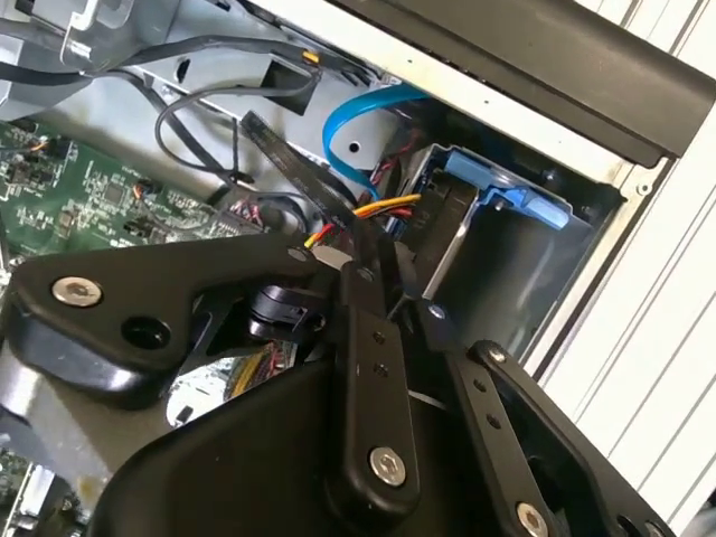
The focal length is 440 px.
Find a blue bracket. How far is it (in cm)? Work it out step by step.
Pixel: (523, 200)
Endpoints: (445, 166), (567, 222)
Span in pixels = √((567 − 445)² + (222 − 166)²) = 134 px
Physical span ≈ 4.9 cm
Distance from the camera = focal length × physical span / span in pixels = 440 × 4.9 / 134 = 16.1 cm
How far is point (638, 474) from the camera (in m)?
0.37
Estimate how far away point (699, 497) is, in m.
0.37
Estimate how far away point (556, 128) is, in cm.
14.7
